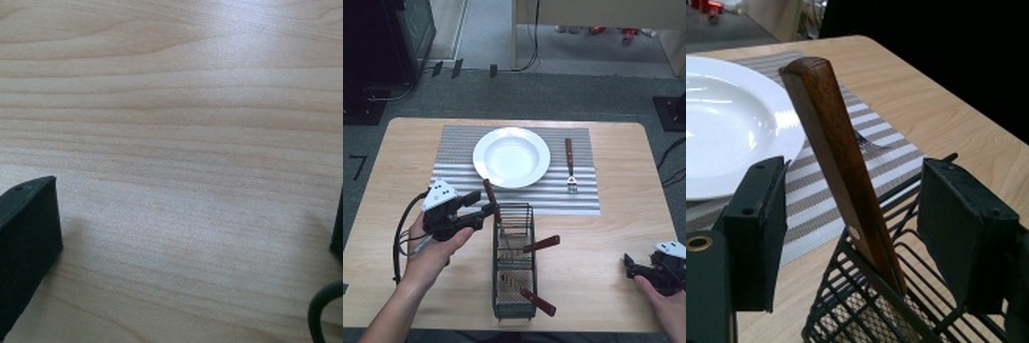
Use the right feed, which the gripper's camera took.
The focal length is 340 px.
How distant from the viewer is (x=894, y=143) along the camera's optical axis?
16.87 inches

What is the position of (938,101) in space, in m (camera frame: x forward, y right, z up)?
(0.545, 0.124, 0.108)

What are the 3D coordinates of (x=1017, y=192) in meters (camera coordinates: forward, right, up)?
(0.433, 0.191, -0.024)

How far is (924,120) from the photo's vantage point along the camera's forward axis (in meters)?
0.49

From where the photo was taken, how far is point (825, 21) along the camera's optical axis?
155.6 centimetres

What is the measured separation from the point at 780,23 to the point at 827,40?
1.58m

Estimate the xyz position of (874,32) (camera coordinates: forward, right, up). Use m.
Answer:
(1.517, 0.074, 0.615)

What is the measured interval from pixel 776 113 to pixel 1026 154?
0.36m

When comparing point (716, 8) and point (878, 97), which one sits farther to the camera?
point (716, 8)

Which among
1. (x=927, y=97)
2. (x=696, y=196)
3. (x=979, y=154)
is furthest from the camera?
(x=927, y=97)

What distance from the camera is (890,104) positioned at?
0.50 metres

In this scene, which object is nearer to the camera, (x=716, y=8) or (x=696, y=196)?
(x=696, y=196)

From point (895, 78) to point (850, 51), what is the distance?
0.10 m

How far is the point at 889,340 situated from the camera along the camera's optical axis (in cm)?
24.7

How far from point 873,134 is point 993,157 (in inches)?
6.67

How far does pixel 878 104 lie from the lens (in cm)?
48.6

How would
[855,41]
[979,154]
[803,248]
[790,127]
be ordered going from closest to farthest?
[803,248]
[790,127]
[979,154]
[855,41]

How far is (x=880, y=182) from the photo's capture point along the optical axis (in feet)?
1.21

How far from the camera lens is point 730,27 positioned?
1.99m

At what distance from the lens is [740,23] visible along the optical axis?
207.0 cm

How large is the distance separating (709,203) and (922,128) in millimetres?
300

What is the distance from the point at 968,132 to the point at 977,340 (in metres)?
0.30

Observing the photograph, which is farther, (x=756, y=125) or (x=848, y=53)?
(x=848, y=53)
